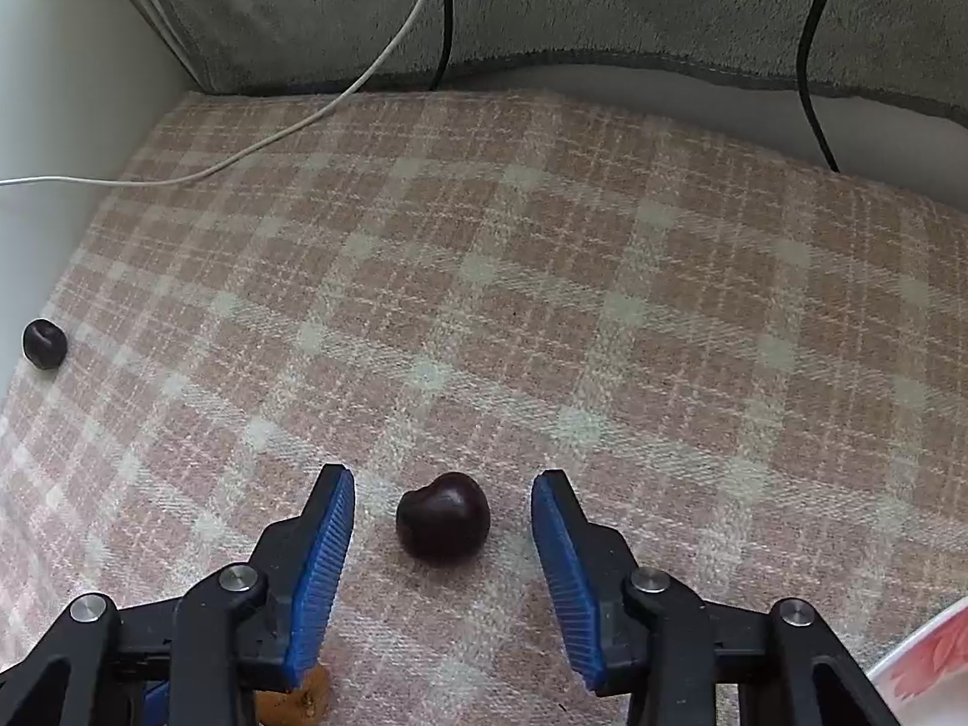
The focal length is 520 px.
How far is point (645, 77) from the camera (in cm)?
16.8
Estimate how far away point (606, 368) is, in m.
0.14
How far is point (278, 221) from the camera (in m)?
0.21
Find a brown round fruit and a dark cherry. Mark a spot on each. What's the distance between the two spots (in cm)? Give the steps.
Brown round fruit: at (292, 714), depth: about 11.1 cm
Dark cherry: at (440, 518), depth: about 12.1 cm
Difference across the image: about 7.1 cm
Depth difference = 12.1 - 11.1 = 1.0 cm
Total distance = sqrt(difference across the image^2 + depth difference^2) = sqrt(7.1^2 + 1.0^2) = 7.2 cm
